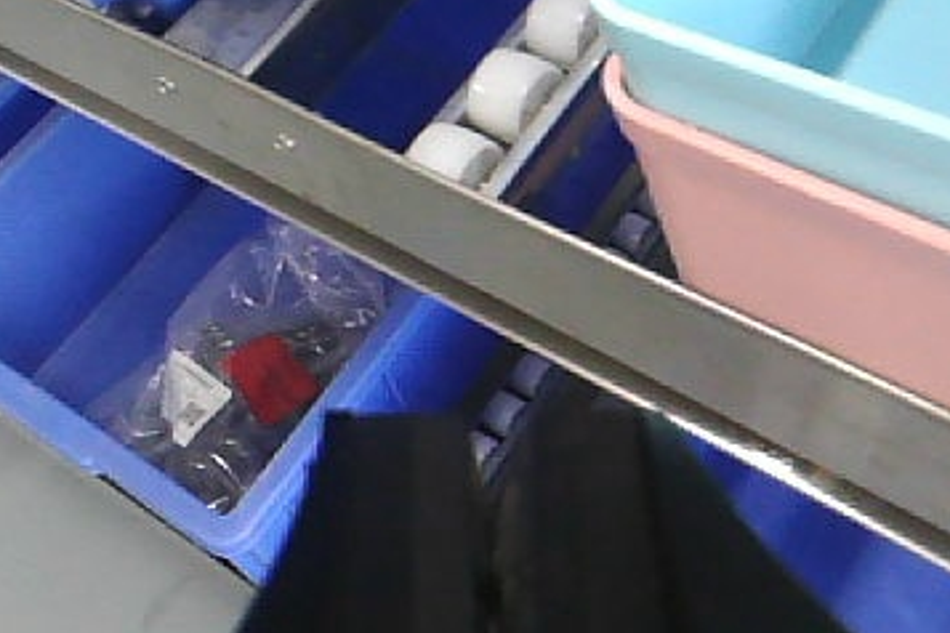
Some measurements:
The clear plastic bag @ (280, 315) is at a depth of 97.4 cm.
